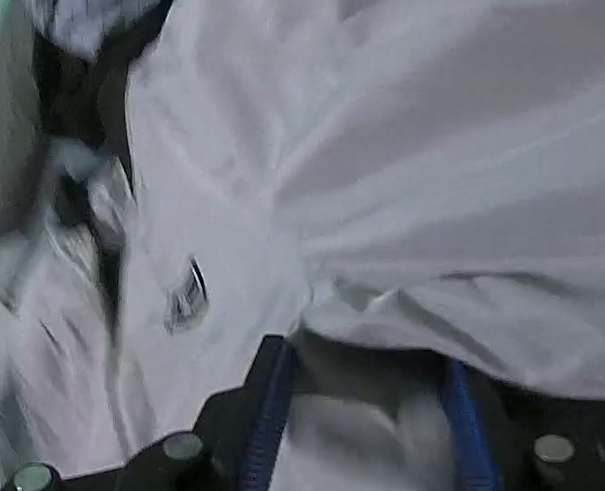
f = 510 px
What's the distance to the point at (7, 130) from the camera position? 946 millimetres
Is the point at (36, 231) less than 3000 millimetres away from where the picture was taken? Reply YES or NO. YES
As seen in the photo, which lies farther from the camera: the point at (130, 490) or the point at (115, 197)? The point at (115, 197)
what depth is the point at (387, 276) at 127 millimetres
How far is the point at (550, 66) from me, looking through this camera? 93 millimetres
